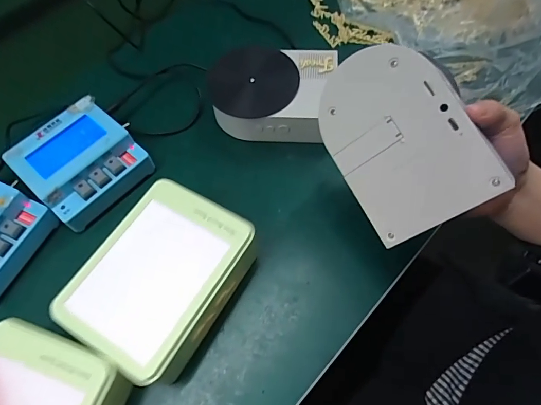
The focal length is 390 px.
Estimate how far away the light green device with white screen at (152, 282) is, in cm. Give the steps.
Endpoints: (220, 205), (102, 355)
Actual size ≈ 16.0 cm
Size in pixels = sqrt((220 - 102)^2 + (355 - 205)^2) = 191 px
Depth = focal length * actual size / size in pixels = 390 * 16.0 / 191 = 32.7 cm
